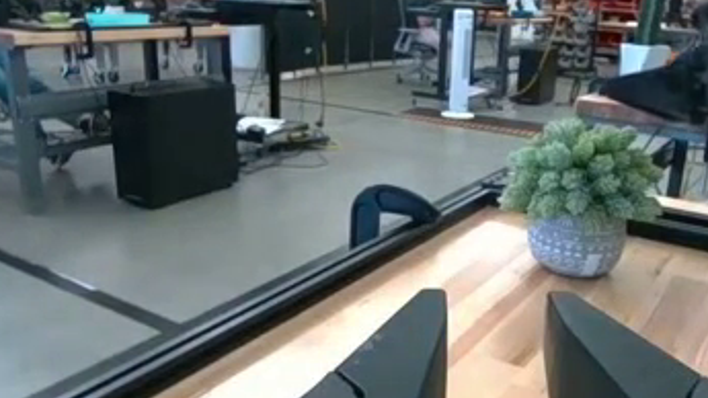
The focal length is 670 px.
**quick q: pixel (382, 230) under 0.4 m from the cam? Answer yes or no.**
no

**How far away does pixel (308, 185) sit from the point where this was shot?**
It's roughly 3.58 m from the lens.

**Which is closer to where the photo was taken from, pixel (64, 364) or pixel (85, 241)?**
That's pixel (64, 364).

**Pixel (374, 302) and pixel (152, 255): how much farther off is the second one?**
by 2.16 m

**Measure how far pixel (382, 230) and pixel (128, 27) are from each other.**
Straight line: 2.77 m.

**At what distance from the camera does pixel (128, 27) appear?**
Pixel (128, 27) sits about 3.18 m away.

